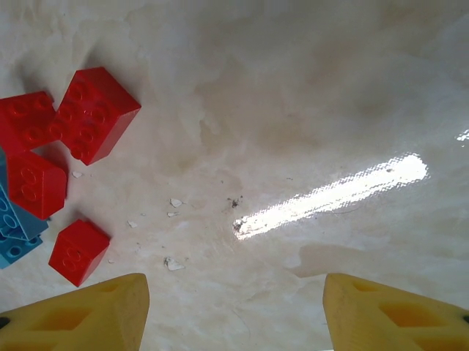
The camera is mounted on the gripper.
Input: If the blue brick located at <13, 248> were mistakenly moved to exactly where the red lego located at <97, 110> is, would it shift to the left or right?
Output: right
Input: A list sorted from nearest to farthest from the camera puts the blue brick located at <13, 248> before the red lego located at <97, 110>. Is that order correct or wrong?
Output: wrong
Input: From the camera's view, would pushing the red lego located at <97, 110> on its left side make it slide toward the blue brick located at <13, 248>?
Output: no
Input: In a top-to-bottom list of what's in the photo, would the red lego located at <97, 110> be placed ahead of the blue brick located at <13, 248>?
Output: yes
